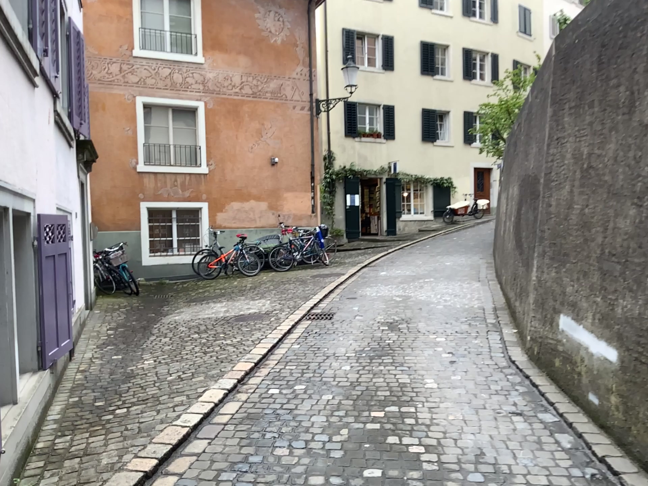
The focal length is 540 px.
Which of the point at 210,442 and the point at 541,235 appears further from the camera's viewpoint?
the point at 541,235

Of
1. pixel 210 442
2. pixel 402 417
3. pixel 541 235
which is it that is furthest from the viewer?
pixel 541 235

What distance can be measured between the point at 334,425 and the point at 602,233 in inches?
86.0

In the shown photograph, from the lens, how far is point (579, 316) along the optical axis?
12.6ft

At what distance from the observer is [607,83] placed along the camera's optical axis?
3.70 metres

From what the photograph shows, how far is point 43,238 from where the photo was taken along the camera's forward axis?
3.76 meters

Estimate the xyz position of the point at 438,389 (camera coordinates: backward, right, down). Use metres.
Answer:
(-4.01, 0.89, 1.09)

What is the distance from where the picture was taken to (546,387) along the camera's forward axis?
4.01 m

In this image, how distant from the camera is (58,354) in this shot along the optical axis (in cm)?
398

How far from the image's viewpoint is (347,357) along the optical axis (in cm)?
494

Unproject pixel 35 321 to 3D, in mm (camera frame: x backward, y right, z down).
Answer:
(-3680, -1939, 536)

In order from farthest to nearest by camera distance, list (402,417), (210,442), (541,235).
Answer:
(541,235) > (402,417) > (210,442)

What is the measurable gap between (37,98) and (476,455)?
3.70 meters

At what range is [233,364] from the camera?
4730mm

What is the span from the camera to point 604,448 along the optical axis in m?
3.04

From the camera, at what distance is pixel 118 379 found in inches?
179

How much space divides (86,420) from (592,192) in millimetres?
3810

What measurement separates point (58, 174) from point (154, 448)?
2.54 m

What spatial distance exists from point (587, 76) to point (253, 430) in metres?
3.52

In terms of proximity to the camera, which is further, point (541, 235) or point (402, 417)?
point (541, 235)

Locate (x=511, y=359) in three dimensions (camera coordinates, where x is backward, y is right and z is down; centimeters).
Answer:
(-471, 169, 102)

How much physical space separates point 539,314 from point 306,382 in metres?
2.14
